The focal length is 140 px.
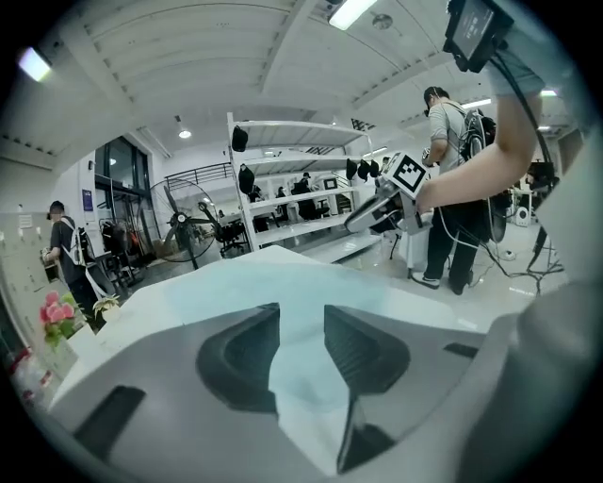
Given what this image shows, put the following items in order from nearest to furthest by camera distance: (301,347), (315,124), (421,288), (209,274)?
1. (301,347)
2. (209,274)
3. (421,288)
4. (315,124)

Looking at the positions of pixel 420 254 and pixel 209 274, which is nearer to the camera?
pixel 209 274

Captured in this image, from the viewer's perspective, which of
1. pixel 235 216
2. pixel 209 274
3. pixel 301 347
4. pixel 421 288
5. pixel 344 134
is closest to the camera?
pixel 301 347

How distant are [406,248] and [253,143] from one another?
2.157 m

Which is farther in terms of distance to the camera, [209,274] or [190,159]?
[190,159]

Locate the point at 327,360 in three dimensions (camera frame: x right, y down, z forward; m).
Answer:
(0.030, 0.140, 0.132)

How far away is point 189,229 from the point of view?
46.50 inches

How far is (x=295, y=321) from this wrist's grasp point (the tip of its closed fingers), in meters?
0.125

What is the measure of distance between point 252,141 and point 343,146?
1.665 metres

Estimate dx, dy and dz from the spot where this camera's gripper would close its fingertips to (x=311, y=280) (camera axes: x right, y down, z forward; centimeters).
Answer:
(1.6, 4.5, 21.2)

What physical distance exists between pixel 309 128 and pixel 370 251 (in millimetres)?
1931

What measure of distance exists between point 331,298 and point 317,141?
2388 mm

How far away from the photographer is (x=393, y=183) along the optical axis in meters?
0.234

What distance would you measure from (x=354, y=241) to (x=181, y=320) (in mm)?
2332

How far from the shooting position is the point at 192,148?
16.887ft

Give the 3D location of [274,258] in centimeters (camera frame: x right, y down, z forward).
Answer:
(-9.8, 7.6, 52.0)

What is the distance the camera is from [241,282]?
1.223 feet

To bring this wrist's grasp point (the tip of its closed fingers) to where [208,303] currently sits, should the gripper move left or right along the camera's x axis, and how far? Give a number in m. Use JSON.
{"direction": "left", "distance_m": 0.228}

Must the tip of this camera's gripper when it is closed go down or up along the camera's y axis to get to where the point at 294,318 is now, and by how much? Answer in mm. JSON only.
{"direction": "down", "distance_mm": 77}

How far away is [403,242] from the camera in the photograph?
114.5 centimetres

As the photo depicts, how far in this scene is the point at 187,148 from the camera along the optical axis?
502.7 centimetres

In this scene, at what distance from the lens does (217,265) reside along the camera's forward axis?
0.565 metres

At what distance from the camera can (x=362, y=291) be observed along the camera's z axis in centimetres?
24.4

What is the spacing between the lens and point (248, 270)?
455mm

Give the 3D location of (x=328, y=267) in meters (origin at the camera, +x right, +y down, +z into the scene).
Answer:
(0.072, 0.076, 0.366)

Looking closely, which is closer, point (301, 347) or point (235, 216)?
point (301, 347)

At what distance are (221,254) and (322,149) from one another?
21.092 ft
